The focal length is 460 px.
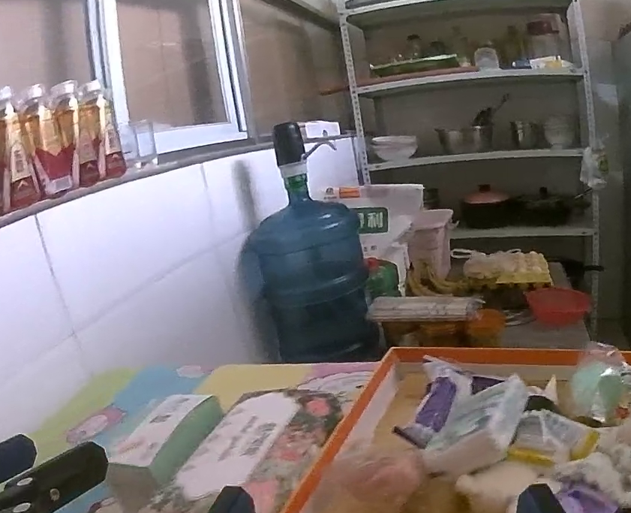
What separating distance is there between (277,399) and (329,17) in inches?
82.04

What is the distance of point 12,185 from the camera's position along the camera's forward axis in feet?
1.78

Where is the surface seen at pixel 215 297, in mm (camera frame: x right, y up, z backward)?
(-215, -82, -977)

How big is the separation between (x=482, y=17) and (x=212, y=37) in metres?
1.35

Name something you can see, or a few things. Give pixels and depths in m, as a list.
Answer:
- tray [320, 483]: 0.272 m

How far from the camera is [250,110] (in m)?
1.32

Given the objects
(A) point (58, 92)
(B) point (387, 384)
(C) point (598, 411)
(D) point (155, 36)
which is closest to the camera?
(C) point (598, 411)

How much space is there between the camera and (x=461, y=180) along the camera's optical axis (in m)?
2.10

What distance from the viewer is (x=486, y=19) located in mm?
1909

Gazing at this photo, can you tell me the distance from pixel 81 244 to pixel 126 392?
26.3 centimetres

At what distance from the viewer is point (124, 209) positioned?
756mm

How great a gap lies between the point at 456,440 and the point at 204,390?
13.00 inches

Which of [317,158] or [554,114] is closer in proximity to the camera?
[317,158]

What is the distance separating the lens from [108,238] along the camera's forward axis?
2.353ft

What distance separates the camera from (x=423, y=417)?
29.5cm

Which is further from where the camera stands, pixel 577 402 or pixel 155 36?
pixel 155 36

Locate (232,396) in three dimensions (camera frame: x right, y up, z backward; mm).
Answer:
(-90, -142, -464)

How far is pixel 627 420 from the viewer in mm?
206
